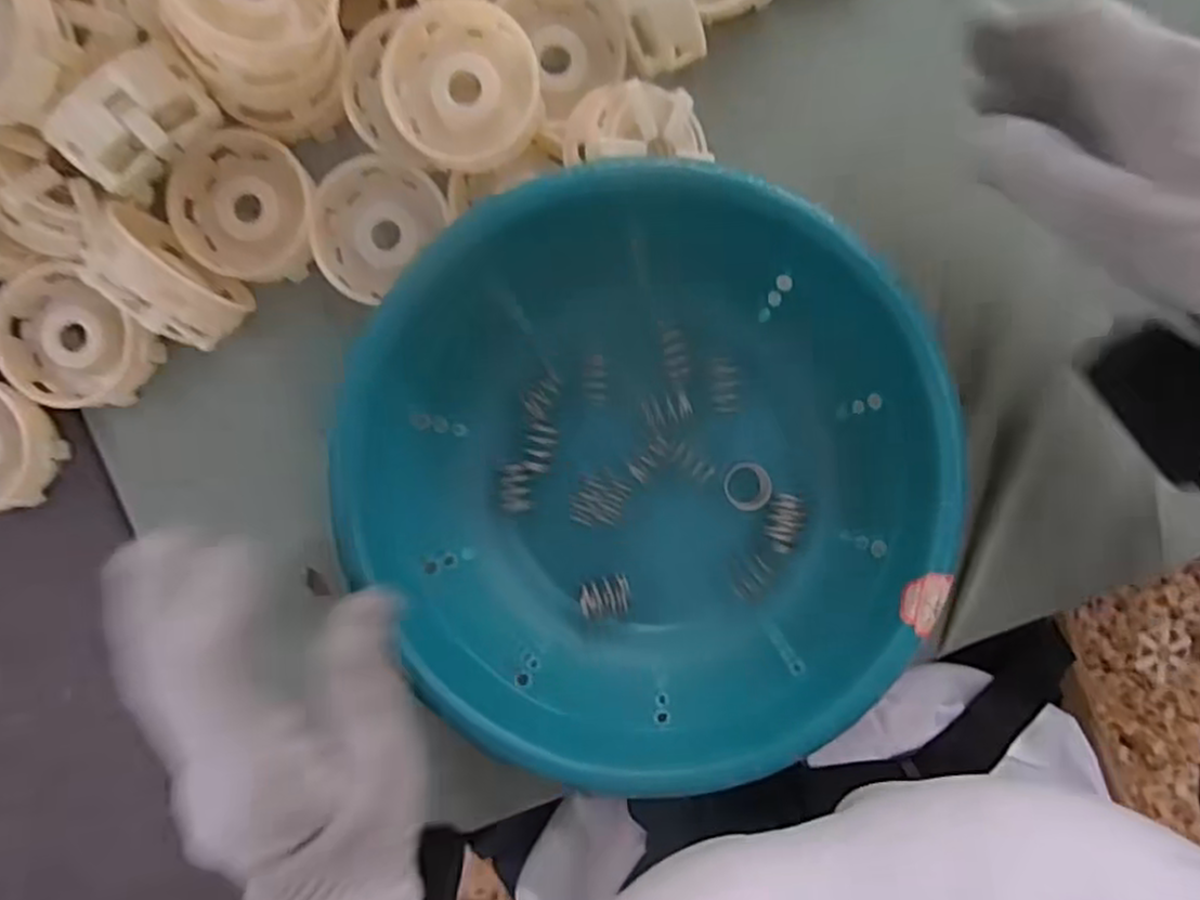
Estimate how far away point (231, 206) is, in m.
0.373
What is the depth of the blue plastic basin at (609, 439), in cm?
37.7
